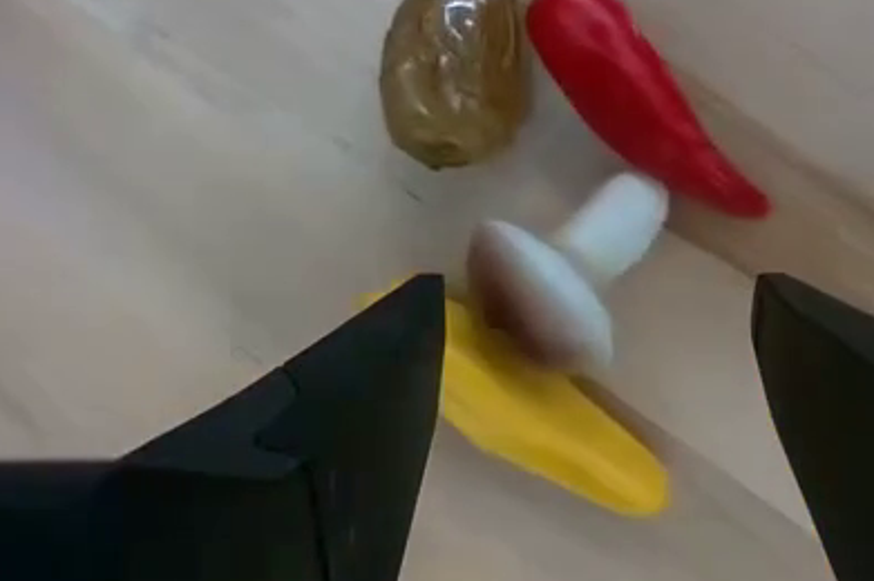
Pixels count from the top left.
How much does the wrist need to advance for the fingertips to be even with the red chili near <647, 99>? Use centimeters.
roughly 1.9 centimeters
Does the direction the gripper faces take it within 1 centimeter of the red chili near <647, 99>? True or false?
false
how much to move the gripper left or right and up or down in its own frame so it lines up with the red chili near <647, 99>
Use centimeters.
right by 0.6 centimeters; up by 2.8 centimeters
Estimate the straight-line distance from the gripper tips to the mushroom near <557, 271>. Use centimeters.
roughly 1.1 centimeters
